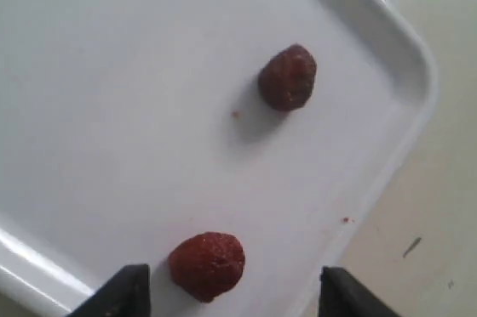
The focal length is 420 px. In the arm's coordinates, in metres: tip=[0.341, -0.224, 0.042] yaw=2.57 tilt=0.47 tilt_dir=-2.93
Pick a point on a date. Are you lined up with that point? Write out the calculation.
Date: pixel (206, 266)
Where the gripper would land: (206, 268)
Offset right in the picture ≈ 0.000 m
Offset up in the picture ≈ 0.001 m
Picture right, in the arm's axes = (cos(yaw), sin(yaw)) = (cos(2.57), sin(2.57)) = (-0.841, 0.541)
Picture up, in the arm's axes = (-sin(yaw), cos(yaw)) = (-0.541, -0.841)
Move = offset right · picture right + offset up · picture up = 0.000 · (-0.841, 0.541) + 0.001 · (-0.541, -0.841) = (-0.001, -0.001) m
Goal = tip + move = (0.341, -0.224) + (-0.001, -0.001) = (0.340, -0.225) m
Length of the move = √((-0.001)² + (-0.001)²) = 0.001 m
Lined up (within 0.02 m)? 0.001 < 0.02, so yes
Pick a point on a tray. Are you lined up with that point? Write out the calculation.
Tray: pixel (14, 256)
Where the gripper would land: (206, 268)
Offset right in the picture ≈ -0.064 m
Offset up in the picture ≈ 0.005 m
Picture right, in the arm's axes = (cos(yaw), sin(yaw)) = (cos(2.57), sin(2.57)) = (-0.841, 0.541)
Picture up, in the arm's axes = (-sin(yaw), cos(yaw)) = (-0.541, -0.841)
Move = offset right · picture right + offset up · picture up = -0.064 · (-0.841, 0.541) + 0.005 · (-0.541, -0.841) = (0.051, -0.039) m
Goal = tip + move = (0.341, -0.224) + (0.051, -0.039) = (0.392, -0.263) m
Length of the move = √(0.051² + (-0.039)²) = 0.064 m
Lined up (within 0.02 m)? 0.064 ≥ 0.02, so no
